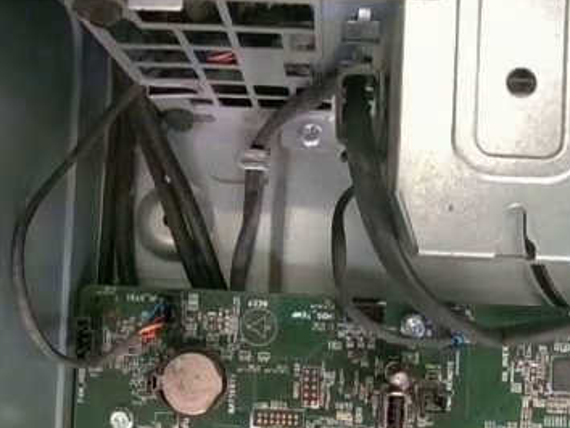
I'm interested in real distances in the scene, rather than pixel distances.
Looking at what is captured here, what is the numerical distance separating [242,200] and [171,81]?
5.1 centimetres

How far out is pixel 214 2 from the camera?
0.146m

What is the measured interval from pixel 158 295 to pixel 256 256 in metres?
0.037

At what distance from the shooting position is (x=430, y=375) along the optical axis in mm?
203

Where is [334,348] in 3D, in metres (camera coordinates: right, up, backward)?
(0.016, -0.044, -0.206)

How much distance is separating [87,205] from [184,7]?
0.308 feet

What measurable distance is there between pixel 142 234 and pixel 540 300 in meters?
0.141

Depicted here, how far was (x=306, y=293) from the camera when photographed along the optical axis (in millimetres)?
222

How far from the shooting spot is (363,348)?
0.674 feet

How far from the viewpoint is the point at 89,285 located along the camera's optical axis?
21.3 centimetres

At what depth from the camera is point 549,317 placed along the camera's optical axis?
0.202 meters

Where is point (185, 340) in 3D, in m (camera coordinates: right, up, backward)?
(-0.033, -0.042, -0.209)

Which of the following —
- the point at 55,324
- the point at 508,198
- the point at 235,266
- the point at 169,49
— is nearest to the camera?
the point at 508,198

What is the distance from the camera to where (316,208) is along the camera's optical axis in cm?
22.6

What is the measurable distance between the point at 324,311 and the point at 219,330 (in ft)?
0.115

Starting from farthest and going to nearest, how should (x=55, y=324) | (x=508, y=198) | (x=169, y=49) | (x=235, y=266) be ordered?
(x=235, y=266) → (x=55, y=324) → (x=169, y=49) → (x=508, y=198)

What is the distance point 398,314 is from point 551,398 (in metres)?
0.057

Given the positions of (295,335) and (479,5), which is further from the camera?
(295,335)

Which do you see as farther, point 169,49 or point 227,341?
point 227,341

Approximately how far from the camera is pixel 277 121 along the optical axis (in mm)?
218

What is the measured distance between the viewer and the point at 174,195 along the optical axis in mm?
223

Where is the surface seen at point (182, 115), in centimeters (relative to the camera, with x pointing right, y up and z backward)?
(-3.6, 3.4, -23.0)

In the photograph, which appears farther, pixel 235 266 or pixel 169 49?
pixel 235 266
